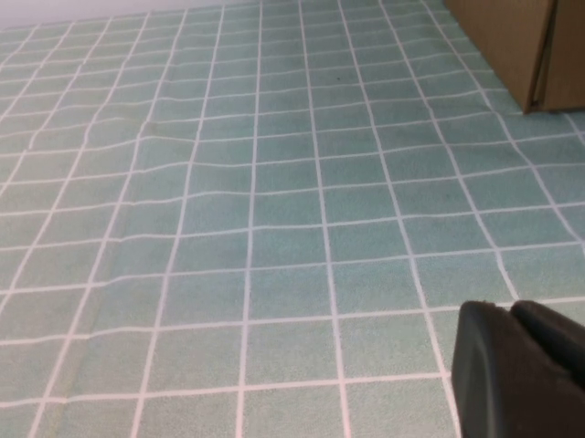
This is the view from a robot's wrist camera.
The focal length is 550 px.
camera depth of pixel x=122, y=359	11 inches.
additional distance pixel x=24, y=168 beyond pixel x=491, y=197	3 inches.
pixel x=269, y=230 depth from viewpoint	13 inches.
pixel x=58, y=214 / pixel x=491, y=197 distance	11 inches.
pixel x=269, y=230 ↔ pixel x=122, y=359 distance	4 inches.
